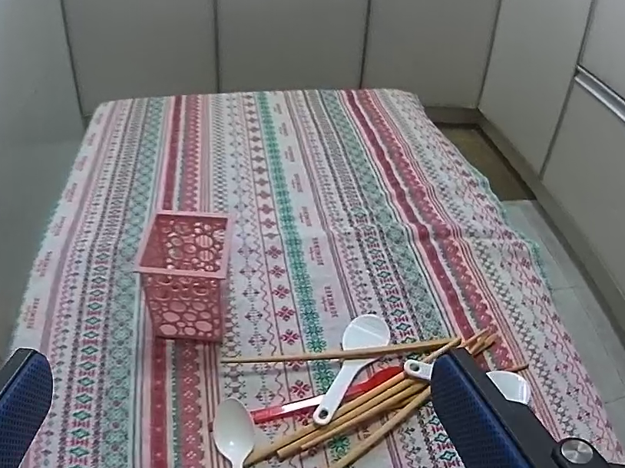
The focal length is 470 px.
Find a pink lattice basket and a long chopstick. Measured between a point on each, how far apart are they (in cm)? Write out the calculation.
Pink lattice basket: pixel (183, 247), depth ~ 45.6 cm
Long chopstick: pixel (422, 344), depth ~ 42.7 cm
Difference across the image ~ 25.2 cm
Depth difference = 45.6 - 42.7 = 2.9 cm
Total distance = sqrt(difference across the image**2 + depth difference**2) = sqrt(25.2**2 + 2.9**2) = 25.4 cm
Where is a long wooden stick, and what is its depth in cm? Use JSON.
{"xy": [375, 438], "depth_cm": 35.5}
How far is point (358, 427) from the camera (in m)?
0.374
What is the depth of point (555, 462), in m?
0.064
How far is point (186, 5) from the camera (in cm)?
112.0
